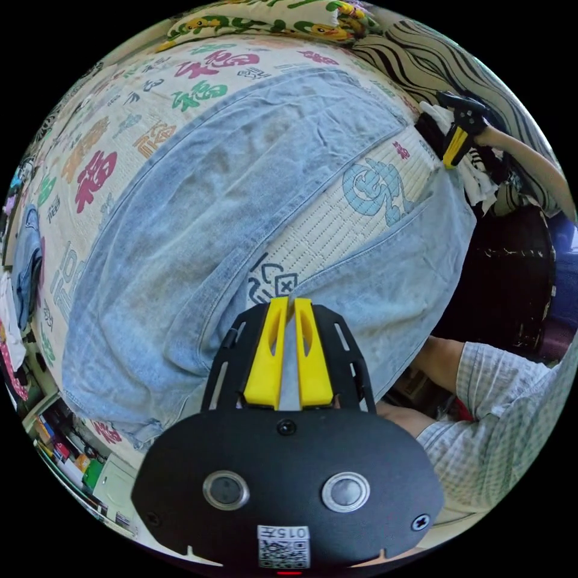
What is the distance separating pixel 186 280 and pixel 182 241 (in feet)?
0.17

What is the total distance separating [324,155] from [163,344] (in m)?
0.36

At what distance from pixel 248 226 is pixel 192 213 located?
0.257 ft

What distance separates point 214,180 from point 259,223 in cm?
9.2

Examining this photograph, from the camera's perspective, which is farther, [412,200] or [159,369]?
[412,200]

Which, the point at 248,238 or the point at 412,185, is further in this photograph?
the point at 412,185

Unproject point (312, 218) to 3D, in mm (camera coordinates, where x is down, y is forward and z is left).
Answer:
(-110, 230, -31)

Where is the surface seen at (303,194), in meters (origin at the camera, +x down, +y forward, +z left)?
(-0.133, 0.202, -0.017)

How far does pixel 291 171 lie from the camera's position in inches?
7.63

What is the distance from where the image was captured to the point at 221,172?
18.2 centimetres

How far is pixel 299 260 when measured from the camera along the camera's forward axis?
23.4 cm

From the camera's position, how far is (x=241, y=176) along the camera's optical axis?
0.608ft

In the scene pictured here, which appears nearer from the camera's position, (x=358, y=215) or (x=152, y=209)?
(x=152, y=209)

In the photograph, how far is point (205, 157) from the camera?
0.17 m

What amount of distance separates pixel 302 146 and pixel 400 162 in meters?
0.23

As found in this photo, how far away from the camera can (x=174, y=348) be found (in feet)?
0.62

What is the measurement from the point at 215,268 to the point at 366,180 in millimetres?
282

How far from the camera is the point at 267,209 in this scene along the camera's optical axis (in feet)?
0.64

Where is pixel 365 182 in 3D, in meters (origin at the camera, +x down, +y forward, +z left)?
(-0.194, 0.238, -0.129)

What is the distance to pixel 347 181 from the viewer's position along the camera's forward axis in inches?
9.15

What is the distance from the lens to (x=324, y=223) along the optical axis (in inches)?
9.24
